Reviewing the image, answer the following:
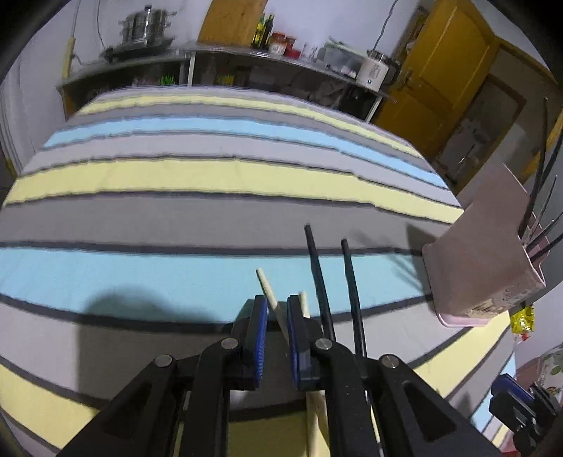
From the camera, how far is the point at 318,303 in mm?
139

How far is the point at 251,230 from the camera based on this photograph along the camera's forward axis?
15.6 centimetres

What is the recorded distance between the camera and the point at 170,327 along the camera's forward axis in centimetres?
10.5

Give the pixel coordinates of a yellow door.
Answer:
(447,70)

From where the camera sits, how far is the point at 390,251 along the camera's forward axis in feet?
0.606

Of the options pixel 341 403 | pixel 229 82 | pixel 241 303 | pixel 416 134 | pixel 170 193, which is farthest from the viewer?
pixel 416 134

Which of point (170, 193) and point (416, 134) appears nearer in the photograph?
point (170, 193)

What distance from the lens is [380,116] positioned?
1.112m

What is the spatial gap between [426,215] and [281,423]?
299 millimetres

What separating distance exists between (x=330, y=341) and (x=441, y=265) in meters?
0.177

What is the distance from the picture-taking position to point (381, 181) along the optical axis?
258mm

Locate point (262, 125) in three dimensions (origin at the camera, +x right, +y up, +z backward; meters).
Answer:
(-0.022, 0.159, -0.254)

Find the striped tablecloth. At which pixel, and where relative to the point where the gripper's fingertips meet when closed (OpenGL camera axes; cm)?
(176, 218), offset (-7.4, 5.4, -1.4)

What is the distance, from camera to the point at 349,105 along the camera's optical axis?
1.276m

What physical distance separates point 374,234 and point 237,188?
0.132 metres

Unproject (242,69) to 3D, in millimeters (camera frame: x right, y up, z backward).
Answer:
(-211, 1044, -953)

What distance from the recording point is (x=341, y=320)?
0.136m

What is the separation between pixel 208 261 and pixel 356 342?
4.44 inches

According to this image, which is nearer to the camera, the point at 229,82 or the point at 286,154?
the point at 286,154
